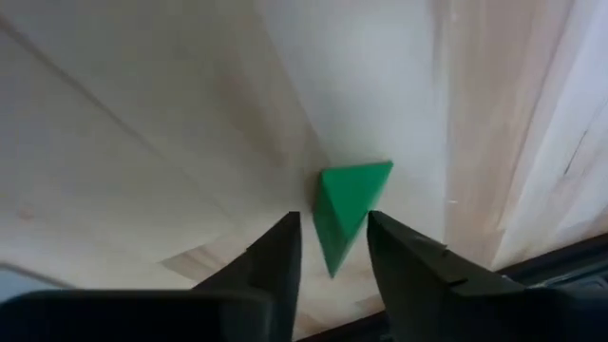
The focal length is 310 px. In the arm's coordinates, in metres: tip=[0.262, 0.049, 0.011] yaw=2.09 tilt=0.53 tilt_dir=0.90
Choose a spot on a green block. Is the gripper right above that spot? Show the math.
Green block: pixel (347, 211)
Where the gripper would land: (337, 213)
Offset right in the picture ≈ 0.004 m
Offset up in the picture ≈ 0.000 m
Picture right, in the arm's axes = (cos(yaw), sin(yaw)) = (cos(2.09), sin(2.09)) = (-0.496, 0.868)
Picture up, in the arm's axes = (-sin(yaw), cos(yaw)) = (-0.868, -0.496)
Move = offset right × picture right + offset up × picture up = 0.004 × (-0.496, 0.868) + 0.000 × (-0.868, -0.496) = (-0.002, 0.003) m
New position = tip + move = (0.262, 0.049) + (-0.002, 0.003) = (0.260, 0.052) m
Distance to move = √((-0.002)² + 0.003²) = 0.004 m
Lined up (within 0.02 m)? 0.004 < 0.02, so yes
